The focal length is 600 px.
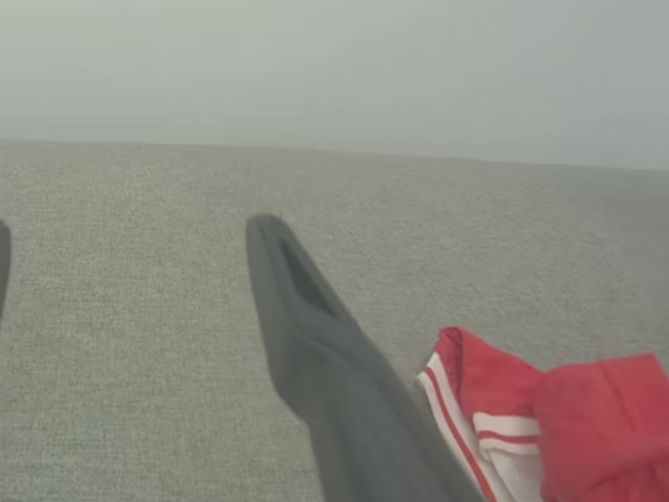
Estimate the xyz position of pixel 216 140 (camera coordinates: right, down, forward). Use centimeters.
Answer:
(-12.9, -12.4, 66.3)

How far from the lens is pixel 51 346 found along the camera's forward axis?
264 millimetres

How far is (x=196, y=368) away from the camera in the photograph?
27.9 cm

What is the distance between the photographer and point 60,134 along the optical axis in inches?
23.88

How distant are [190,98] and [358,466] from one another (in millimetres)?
607

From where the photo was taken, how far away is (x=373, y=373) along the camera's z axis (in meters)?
0.077

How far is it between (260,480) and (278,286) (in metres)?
0.180

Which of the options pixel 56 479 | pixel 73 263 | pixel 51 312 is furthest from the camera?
pixel 73 263

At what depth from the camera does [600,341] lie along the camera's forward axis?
1.201ft

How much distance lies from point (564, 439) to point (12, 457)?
202mm

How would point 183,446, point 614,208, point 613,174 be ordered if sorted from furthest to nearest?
point 613,174, point 614,208, point 183,446

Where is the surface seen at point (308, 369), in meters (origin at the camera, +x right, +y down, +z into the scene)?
(-0.004, 0.015, 0.080)

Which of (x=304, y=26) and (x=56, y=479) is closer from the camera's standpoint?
(x=56, y=479)

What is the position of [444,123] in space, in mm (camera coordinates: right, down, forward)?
(120, -146, 731)

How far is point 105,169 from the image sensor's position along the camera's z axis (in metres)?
0.419

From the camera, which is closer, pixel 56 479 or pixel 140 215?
pixel 56 479

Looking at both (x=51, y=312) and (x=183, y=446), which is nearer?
(x=183, y=446)

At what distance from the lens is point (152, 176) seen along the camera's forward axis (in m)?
0.420

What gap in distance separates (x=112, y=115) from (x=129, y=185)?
25.1cm

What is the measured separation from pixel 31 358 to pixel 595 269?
0.340 meters

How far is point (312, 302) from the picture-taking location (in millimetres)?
88

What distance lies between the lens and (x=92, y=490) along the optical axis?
0.220 meters

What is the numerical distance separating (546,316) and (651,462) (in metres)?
0.162
